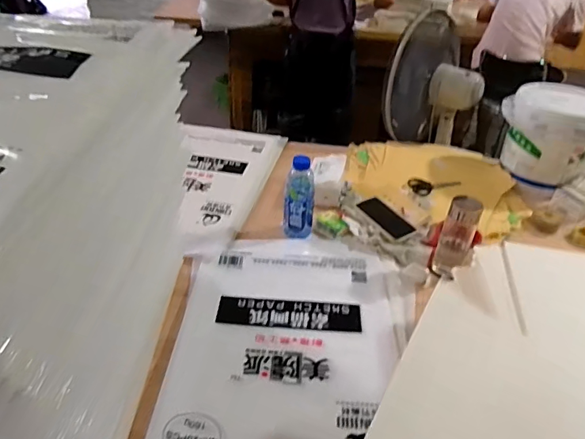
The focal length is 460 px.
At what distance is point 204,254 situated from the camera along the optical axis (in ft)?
3.197

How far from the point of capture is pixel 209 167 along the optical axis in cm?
124.6

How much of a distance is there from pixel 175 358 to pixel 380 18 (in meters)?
2.115

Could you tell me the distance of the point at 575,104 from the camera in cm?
119.2

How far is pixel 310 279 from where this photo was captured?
37.52 inches

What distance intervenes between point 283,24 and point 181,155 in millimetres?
2025

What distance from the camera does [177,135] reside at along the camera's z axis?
0.701m

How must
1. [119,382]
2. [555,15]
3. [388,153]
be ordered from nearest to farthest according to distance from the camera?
[119,382], [388,153], [555,15]

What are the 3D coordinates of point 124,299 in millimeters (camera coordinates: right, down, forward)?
(-208, 98, 565)

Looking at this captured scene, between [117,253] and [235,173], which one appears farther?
[235,173]

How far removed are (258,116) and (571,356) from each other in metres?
2.362

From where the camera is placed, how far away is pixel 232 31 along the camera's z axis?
237.5 centimetres

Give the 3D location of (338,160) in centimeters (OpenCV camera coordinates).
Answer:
(12.3, -15.9, 123.1)

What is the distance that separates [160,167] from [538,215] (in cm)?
95.8

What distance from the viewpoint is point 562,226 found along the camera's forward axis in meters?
1.130

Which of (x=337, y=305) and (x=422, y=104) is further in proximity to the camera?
(x=422, y=104)

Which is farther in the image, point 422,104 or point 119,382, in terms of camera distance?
point 422,104

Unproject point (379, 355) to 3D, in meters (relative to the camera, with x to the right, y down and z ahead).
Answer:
(0.153, 0.239, 0.808)

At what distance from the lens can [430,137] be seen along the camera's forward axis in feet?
4.865

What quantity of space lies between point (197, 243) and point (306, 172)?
0.927 ft

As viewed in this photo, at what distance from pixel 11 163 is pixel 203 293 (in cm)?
58.2

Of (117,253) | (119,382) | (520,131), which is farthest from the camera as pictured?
(520,131)

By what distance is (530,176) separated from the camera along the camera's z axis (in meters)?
1.229
